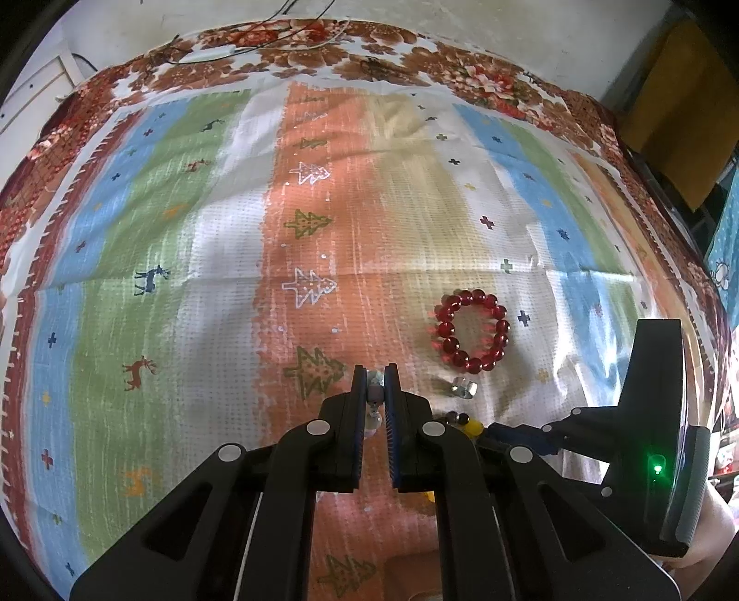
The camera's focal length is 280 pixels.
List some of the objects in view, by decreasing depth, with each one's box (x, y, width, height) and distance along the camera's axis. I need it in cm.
- red bead bracelet: [437, 289, 73, 85], 22.0 cm
- silver ring: [451, 376, 27, 24], 20.4 cm

